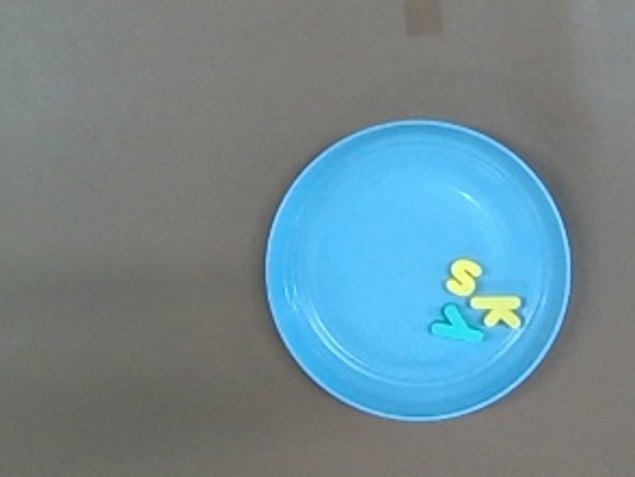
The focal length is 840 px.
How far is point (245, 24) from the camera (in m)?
0.548
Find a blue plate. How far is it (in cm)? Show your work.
Position in the image: (402, 201)
Edge pixels: (266, 270), (569, 270)
Size in pixels = 569 − 266 = 303 px
Actual size ≈ 19.6 cm
Distance = focal length × actual size / size in pixels = 840 × 19.6 / 303 = 54.3 cm
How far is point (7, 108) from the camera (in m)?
0.560
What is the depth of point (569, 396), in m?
0.572
